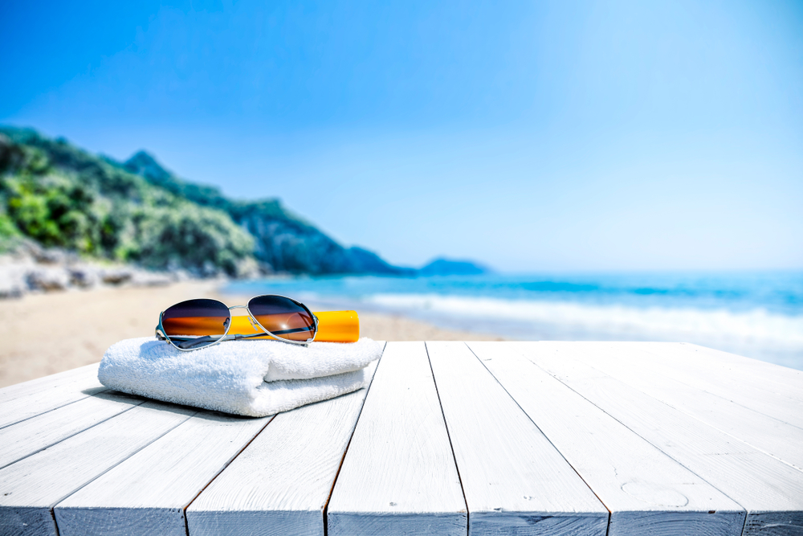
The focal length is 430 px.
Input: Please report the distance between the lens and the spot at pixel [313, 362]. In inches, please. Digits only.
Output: 13.7
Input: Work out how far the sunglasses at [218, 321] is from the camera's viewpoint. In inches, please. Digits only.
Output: 15.0
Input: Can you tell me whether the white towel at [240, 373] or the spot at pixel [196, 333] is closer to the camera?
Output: white towel at [240, 373]
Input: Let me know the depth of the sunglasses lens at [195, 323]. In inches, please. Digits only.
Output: 14.6
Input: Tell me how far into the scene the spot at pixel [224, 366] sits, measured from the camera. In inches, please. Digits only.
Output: 12.7
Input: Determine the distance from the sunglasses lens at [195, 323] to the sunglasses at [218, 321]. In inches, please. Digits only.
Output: 0.7
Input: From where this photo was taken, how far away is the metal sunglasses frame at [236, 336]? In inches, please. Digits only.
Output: 14.7
